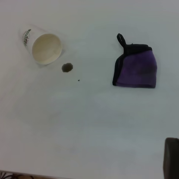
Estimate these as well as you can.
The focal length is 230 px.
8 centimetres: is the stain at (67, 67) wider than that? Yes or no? No.
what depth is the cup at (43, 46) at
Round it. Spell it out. Sixty-four centimetres.
